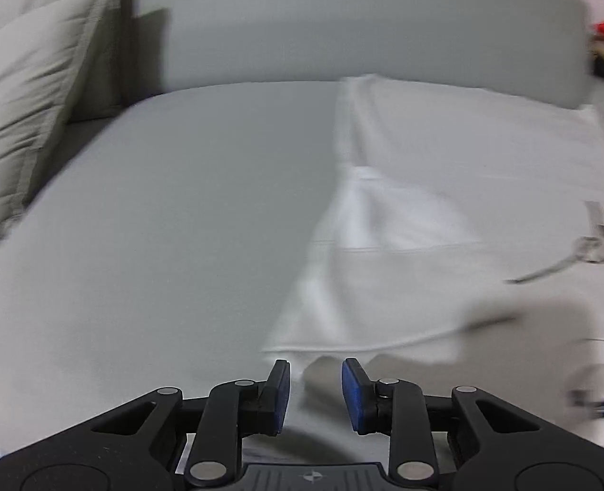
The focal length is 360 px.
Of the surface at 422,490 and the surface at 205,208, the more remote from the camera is the surface at 205,208.
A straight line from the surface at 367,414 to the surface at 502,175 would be 32.4cm long.
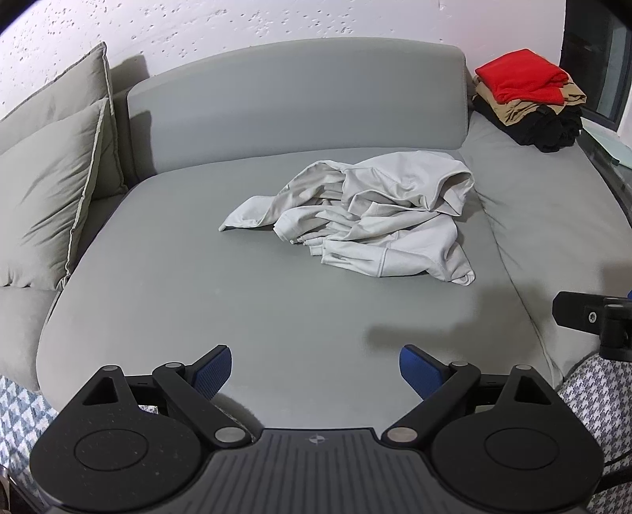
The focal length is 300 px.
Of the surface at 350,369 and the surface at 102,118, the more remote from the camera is the surface at 102,118.
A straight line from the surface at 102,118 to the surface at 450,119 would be 80.4cm long.
